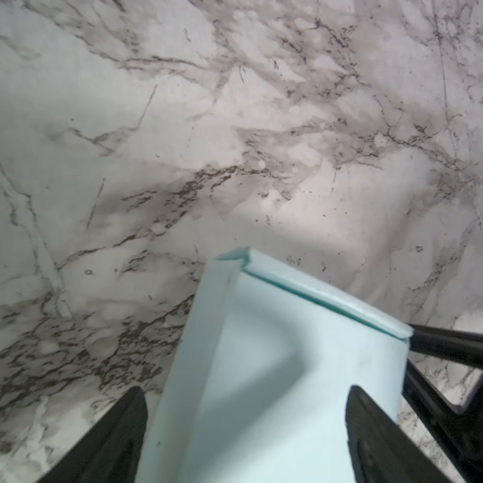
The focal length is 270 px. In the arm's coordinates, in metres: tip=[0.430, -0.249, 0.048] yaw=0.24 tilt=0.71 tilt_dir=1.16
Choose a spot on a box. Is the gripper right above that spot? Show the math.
Box: at (263, 355)
Spot straight below the gripper: (239, 402)
Error right in the image ≈ 0.010 m
Error up in the image ≈ 0.014 m
Image right, in the arm's axes = (cos(yaw), sin(yaw)) = (cos(0.24), sin(0.24)) = (0.971, 0.238)
Image up, in the arm's axes = (-sin(yaw), cos(yaw)) = (-0.238, 0.971)
Move = error right × image right + error up × image up = 0.010 × (0.971, 0.238) + 0.014 × (-0.238, 0.971) = (0.006, 0.016) m
New position = tip + move = (0.430, -0.249) + (0.006, 0.016) = (0.436, -0.233) m
Length of the move = √(0.006² + 0.016²) = 0.017 m
Lined up (within 0.02 m)? 0.017 < 0.02, so yes
